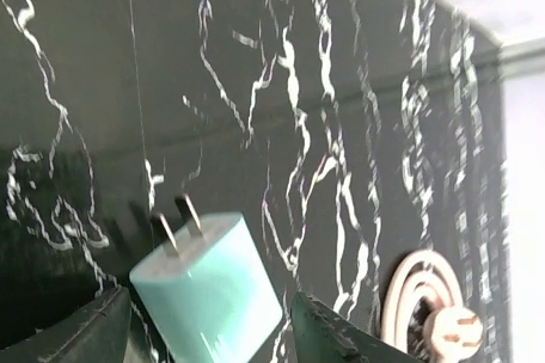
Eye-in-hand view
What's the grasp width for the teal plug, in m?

0.043

